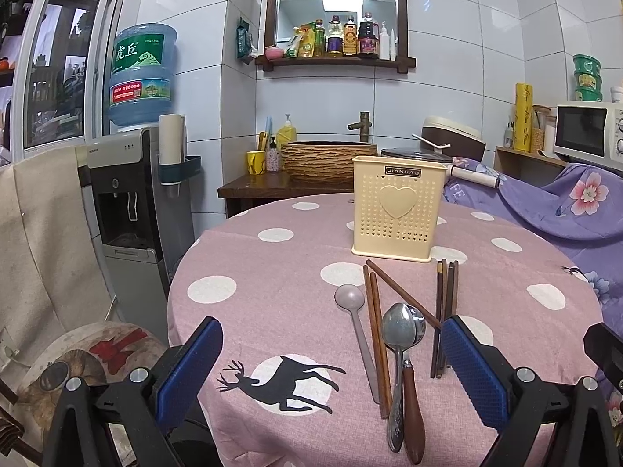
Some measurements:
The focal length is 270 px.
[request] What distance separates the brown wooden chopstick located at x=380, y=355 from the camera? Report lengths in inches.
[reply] 9 in
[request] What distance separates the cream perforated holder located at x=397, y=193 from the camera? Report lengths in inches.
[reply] 15 in
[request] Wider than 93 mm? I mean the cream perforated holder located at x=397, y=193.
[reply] yes
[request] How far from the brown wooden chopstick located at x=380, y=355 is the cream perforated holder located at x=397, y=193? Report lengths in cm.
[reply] 24 cm
